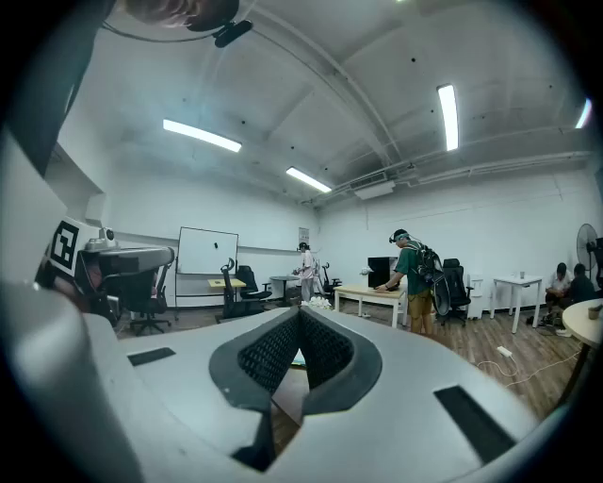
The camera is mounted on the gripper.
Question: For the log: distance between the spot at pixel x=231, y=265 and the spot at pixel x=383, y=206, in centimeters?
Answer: 383.6

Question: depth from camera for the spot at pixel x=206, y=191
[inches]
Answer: 114.4

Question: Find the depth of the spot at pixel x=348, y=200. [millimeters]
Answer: 4376

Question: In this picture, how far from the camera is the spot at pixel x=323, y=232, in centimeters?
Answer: 500.5

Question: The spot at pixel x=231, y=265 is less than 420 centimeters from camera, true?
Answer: yes

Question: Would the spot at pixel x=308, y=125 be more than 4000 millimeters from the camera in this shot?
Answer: no

